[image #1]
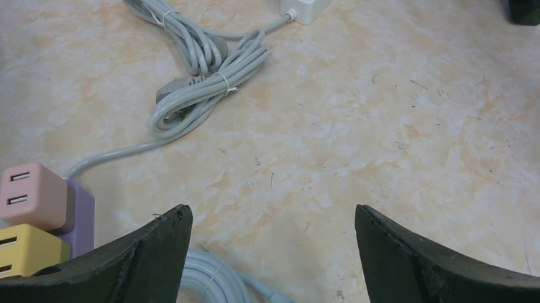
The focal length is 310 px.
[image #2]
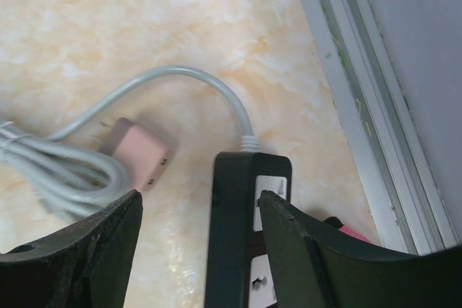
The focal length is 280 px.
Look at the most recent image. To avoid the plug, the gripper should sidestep right.
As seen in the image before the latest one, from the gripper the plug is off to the left.
